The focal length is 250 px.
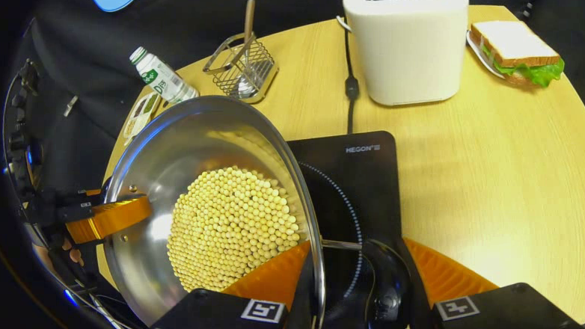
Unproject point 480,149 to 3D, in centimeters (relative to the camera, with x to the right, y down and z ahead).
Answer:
(19.7, -1.4, 19.8)

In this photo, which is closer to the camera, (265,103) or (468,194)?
(468,194)

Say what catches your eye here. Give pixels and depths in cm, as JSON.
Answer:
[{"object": "induction cooktop", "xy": [355, 177], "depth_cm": 21.7}]

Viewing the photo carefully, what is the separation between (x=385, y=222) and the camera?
0.184 metres

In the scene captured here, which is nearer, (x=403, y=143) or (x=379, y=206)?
(x=379, y=206)

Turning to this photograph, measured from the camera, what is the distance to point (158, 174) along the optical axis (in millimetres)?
249

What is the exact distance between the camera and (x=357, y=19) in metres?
0.166

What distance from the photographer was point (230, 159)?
9.00 inches

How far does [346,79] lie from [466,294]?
317 mm

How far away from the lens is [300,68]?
395 millimetres

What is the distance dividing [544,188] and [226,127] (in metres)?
0.317

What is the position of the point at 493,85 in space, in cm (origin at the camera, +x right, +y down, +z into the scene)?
(25.3, -11.2, 21.3)

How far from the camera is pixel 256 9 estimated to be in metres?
0.545

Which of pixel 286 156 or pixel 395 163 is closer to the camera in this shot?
pixel 286 156

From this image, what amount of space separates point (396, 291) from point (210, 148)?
20.6cm

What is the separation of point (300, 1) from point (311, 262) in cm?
67.2

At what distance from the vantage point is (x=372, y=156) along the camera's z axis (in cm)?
21.9

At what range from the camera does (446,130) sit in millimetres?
227
